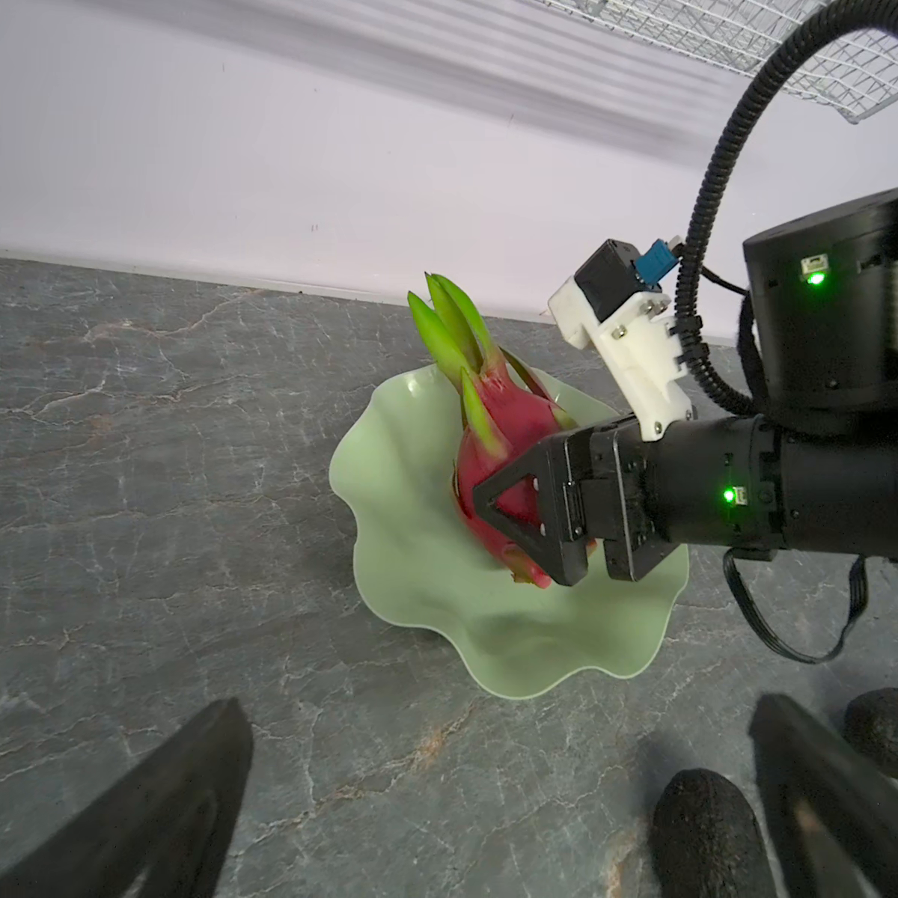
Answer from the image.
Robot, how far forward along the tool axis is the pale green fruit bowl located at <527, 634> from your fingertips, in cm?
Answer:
16.4 cm.
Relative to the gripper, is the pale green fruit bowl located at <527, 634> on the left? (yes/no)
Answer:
No.
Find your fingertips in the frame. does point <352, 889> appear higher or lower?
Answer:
Lower.
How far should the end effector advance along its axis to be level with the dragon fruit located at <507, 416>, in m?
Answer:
0.211 m.
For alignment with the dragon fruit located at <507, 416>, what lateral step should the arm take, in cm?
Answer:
Right by 1.5 cm.
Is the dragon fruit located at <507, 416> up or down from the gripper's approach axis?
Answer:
Down.
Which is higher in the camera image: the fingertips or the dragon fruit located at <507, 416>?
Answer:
The dragon fruit located at <507, 416>.
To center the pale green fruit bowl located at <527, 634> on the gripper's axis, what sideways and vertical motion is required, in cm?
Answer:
Right by 2.7 cm, down by 14.9 cm.
